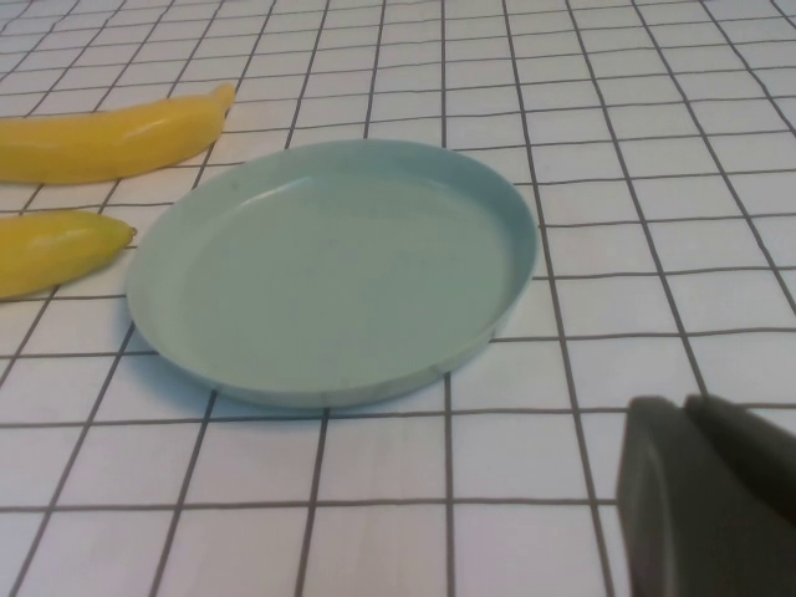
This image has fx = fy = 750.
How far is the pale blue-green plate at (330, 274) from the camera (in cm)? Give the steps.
True size ~ 18.9 cm
Opposite edges: (132, 312), (536, 237)
Size in the image = sqrt((536 - 132)**2 + (312 - 237)**2) = 411 px
Distance = focal length * true size / size in the image = 750 * 18.9 / 411 = 34.5 cm
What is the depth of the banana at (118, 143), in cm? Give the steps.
True size ~ 3.9 cm
Opposite edges: (113, 110), (124, 177)
Size in the image = sqrt((124 - 113)**2 + (177 - 110)**2) = 68 px
Distance = focal length * true size / size in the image = 750 * 3.9 / 68 = 43.0 cm
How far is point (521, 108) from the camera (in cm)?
48.9
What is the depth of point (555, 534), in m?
0.25
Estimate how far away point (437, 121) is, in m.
0.49
